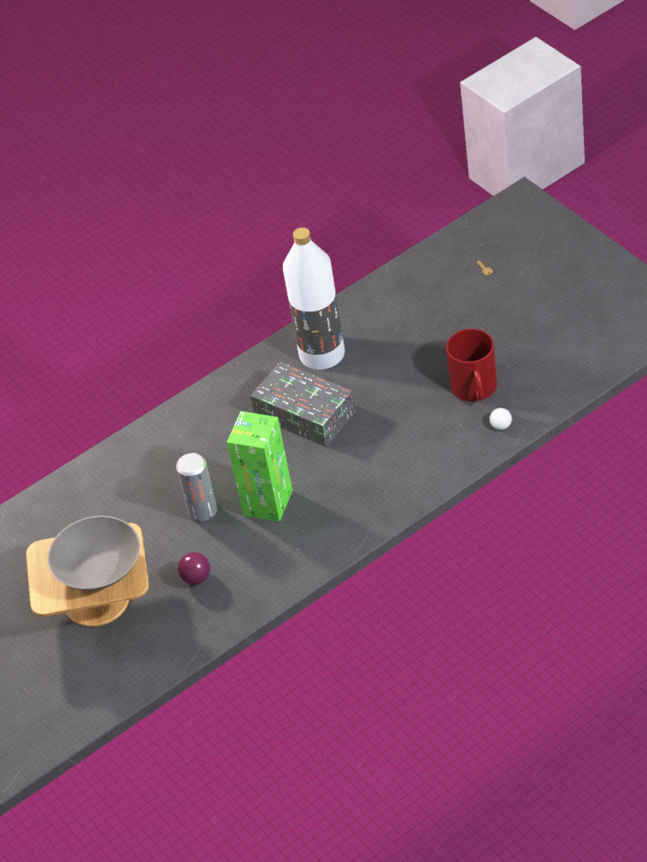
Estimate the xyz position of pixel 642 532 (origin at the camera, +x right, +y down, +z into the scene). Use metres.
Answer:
(0.704, 0.224, 4.843)

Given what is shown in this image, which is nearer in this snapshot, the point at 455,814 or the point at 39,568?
the point at 39,568

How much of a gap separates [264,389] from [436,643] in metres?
0.914

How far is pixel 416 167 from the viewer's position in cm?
574.6

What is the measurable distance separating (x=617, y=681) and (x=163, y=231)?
1.838m

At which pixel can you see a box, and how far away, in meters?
(304, 403), 4.018 meters

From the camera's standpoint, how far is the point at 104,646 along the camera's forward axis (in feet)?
12.381

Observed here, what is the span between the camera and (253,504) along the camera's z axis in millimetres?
3899

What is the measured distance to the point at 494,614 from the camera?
15.551ft

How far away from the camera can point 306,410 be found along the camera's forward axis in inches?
157.73

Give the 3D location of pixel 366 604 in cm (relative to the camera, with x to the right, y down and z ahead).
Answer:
(9.3, 38.1, 480.0)

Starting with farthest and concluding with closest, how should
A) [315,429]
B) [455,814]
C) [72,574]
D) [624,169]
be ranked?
[624,169] > [455,814] > [315,429] > [72,574]

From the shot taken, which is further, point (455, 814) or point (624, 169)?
point (624, 169)

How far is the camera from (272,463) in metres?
3.823

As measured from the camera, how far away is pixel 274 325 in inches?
213.20

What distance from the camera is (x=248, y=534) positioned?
3.902 metres

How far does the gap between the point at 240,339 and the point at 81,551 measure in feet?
5.498

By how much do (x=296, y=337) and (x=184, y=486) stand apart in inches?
16.79

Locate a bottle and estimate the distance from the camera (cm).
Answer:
(313, 303), 402.5 cm
